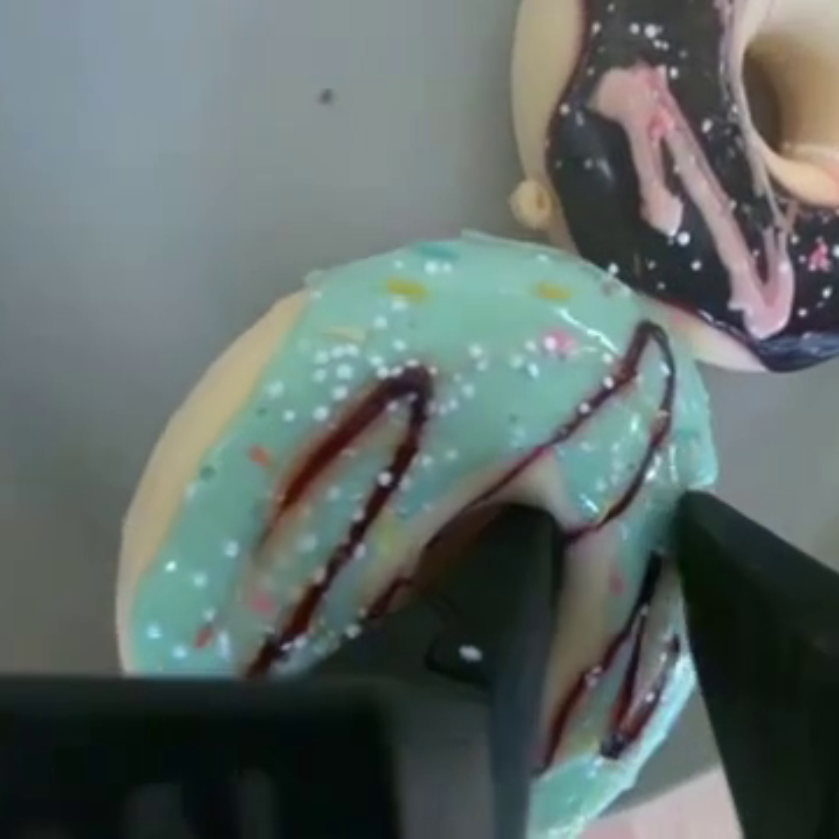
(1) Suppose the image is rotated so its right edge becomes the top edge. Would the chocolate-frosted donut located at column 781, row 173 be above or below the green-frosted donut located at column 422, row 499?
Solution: Above.
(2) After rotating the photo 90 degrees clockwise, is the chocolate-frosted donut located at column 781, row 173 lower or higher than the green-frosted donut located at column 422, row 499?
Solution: Lower.
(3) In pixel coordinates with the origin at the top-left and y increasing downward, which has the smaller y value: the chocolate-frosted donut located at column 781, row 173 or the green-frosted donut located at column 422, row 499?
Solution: The chocolate-frosted donut.
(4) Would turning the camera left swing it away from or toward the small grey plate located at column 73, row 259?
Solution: Toward.
